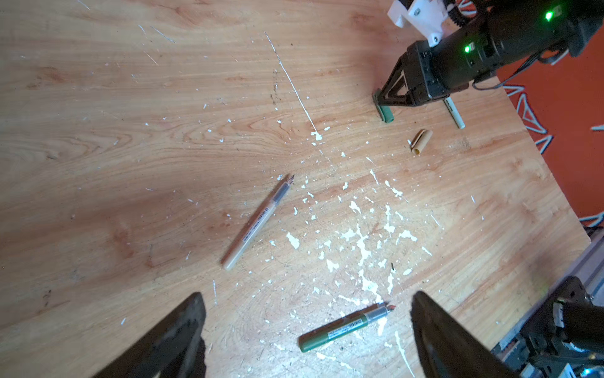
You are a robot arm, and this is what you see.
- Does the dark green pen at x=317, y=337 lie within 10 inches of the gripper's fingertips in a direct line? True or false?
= True
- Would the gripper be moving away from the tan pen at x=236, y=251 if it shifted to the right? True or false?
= True
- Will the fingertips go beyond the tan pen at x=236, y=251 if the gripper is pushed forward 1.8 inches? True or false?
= False
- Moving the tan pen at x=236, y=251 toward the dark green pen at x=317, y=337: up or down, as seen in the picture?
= down
